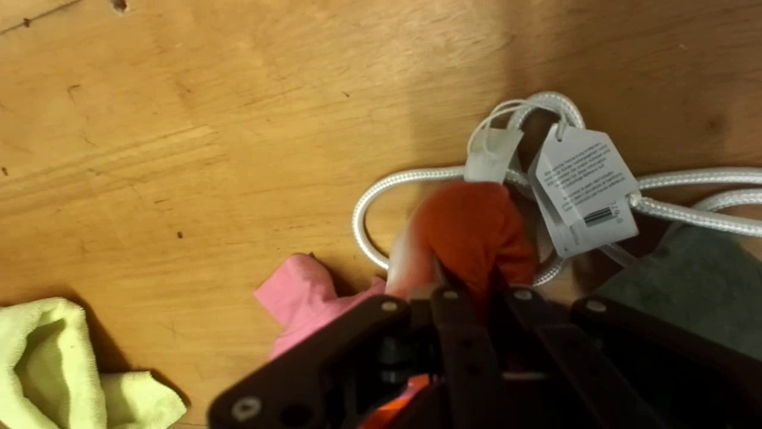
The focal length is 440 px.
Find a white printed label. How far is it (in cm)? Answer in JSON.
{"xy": [583, 174], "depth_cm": 17.5}
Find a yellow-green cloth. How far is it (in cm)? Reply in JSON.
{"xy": [56, 394], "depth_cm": 34.5}
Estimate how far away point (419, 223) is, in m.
0.16
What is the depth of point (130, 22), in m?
0.23
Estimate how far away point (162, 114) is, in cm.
25.2
